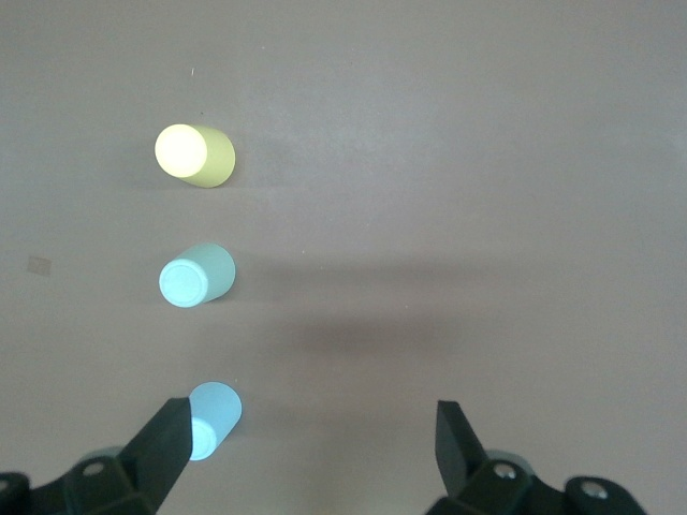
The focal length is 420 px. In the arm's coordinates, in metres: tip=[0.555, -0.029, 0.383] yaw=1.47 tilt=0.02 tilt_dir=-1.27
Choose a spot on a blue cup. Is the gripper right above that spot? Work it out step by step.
Blue cup: pixel (199, 276)
Where the gripper would land: (340, 268)
Offset right in the image: about -0.156 m
Offset up in the image: about 0.005 m
Image right, in the arm's axes = (cos(yaw), sin(yaw)) = (cos(1.47), sin(1.47)) = (0.101, 0.995)
Image up, in the arm's axes = (-sin(yaw), cos(yaw)) = (-0.995, 0.101)
Move = offset right * image right + offset up * image up = -0.156 * (0.101, 0.995) + 0.005 * (-0.995, 0.101) = (-0.021, -0.155) m
Target = tip + move = (0.555, -0.029) + (-0.021, -0.155) = (0.534, -0.184) m
Distance to move = sqrt((-0.021)^2 + (-0.155)^2) = 0.156 m
Lined up (within 0.02 m)? 0.156 >= 0.02, so no
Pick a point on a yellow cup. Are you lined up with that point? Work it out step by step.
Yellow cup: pixel (196, 155)
Where the gripper would land: (340, 268)
Offset right in the image: about -0.150 m
Offset up in the image: about 0.139 m
Image right, in the arm's axes = (cos(yaw), sin(yaw)) = (cos(1.47), sin(1.47)) = (0.101, 0.995)
Image up, in the arm's axes = (-sin(yaw), cos(yaw)) = (-0.995, 0.101)
Move = offset right * image right + offset up * image up = -0.150 * (0.101, 0.995) + 0.139 * (-0.995, 0.101) = (-0.153, -0.135) m
Target = tip + move = (0.555, -0.029) + (-0.153, -0.135) = (0.402, -0.164) m
Distance to move = sqrt((-0.153)^2 + (-0.135)^2) = 0.204 m
Lined up (within 0.02 m)? 0.204 >= 0.02, so no
